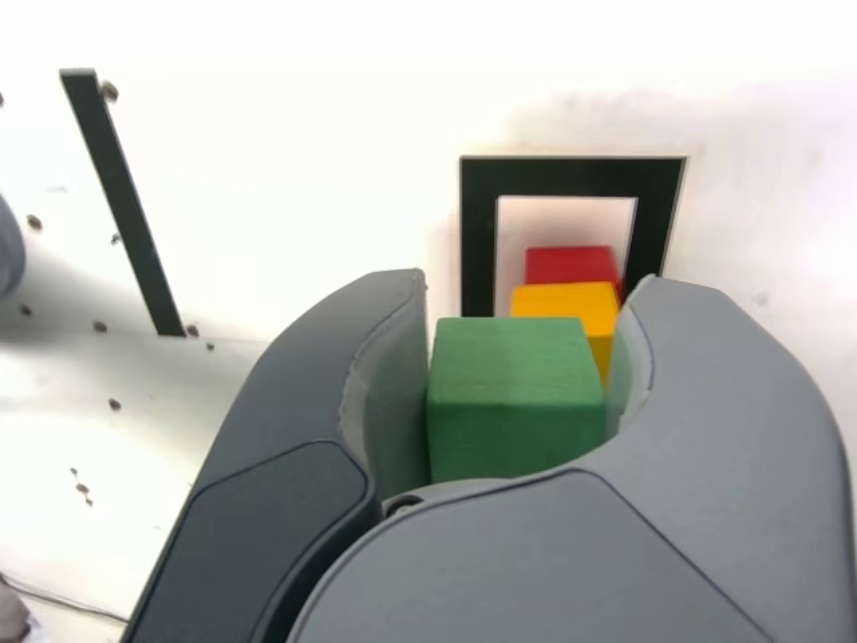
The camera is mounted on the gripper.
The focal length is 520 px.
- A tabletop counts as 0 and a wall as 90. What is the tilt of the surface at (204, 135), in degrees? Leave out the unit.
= 0
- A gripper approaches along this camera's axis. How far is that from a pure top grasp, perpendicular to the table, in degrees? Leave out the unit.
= 33
